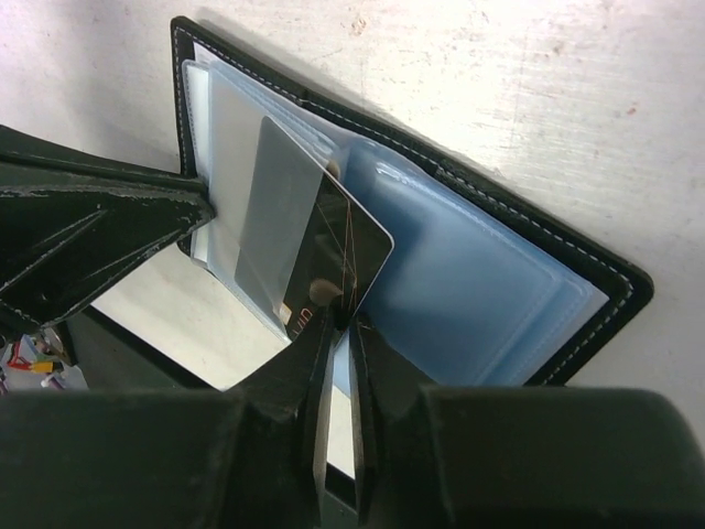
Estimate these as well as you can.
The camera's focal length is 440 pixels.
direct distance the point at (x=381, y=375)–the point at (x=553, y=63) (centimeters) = 7.5
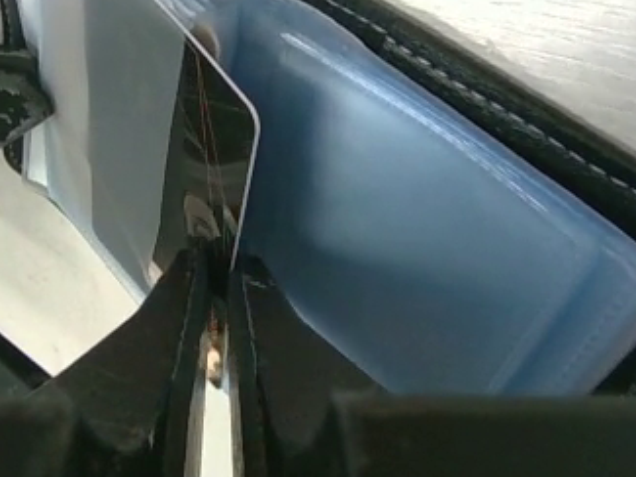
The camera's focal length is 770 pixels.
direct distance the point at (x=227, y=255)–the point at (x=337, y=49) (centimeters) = 4.4
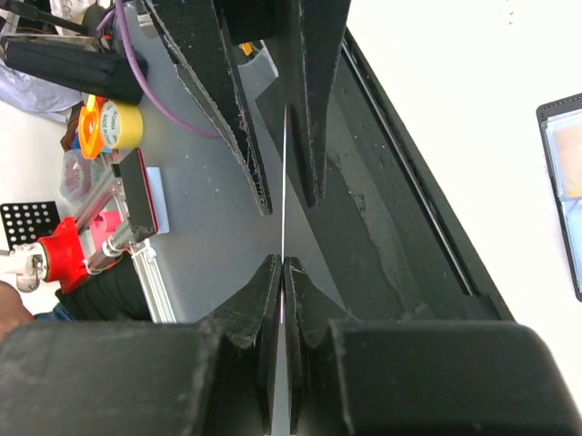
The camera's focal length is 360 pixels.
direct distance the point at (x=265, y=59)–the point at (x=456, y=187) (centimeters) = 28.8
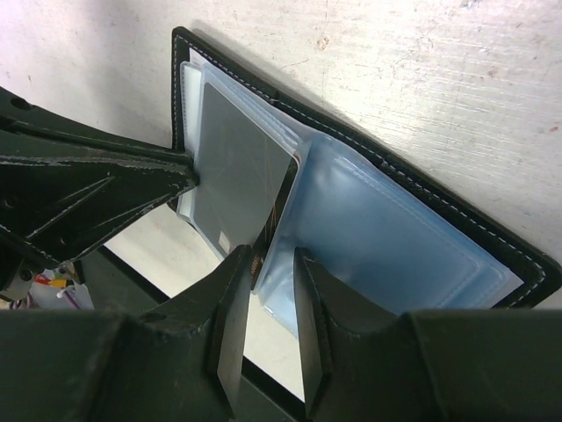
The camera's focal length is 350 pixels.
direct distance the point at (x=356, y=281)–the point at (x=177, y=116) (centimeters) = 11.1
